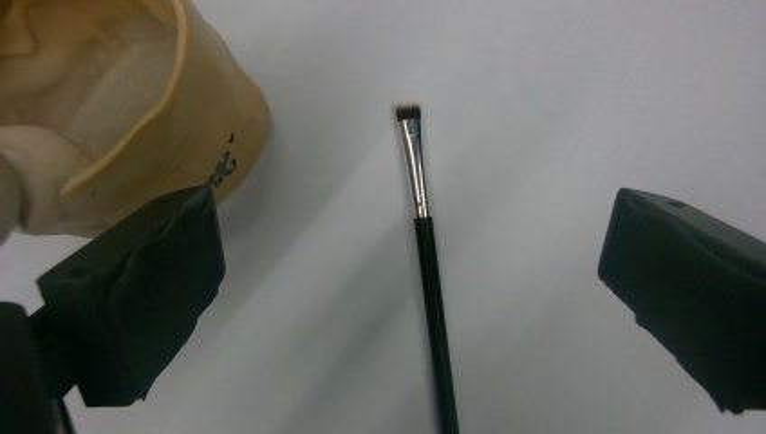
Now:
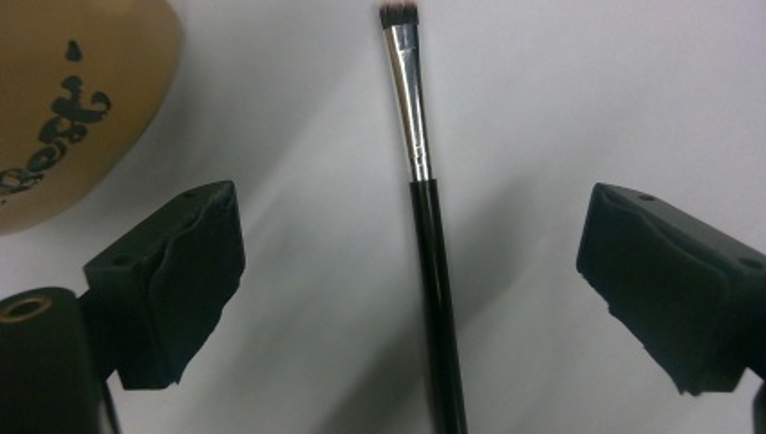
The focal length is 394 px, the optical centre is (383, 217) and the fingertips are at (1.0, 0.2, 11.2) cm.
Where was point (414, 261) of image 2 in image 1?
[417, 275]
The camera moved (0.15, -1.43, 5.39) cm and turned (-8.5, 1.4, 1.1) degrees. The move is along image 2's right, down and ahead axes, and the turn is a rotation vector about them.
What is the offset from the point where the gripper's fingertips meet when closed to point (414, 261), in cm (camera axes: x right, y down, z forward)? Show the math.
Same point in image 1: (417, 275)
Lens distortion: small
Corrected for the turn = (417, 275) rotated by (8.5, -1.4, -1.1) degrees = (408, 216)
Shift in y = 216 - 261 = -45 px
Pixels from centre = 216 - 217 = -1 px
Depth = (focal length * move down - pixels from centre * move ahead) / shift = (394 * (-1.43) - (-1) * 5.39) / (-45) = (-563.42 - (-5.39)) / (-45) = -558.03 / (-45) = 12.4 cm
Right of the camera = (x - centre x) * depth / focal length = (414 - 383) * 12.4 / 394 = 1.0 cm
Down from the camera = (y - centre y) * depth / focal length = (261 - 217) * 12.4 / 394 = 1.4 cm
From the fingertips = (right, down, depth) - fingertips = (1.0, 1.4, 12.4) - (1.0, 0.2, 11.2) = (0.0, 1.2, 1.2) cm
Is that point where the fingertips would close? maybe
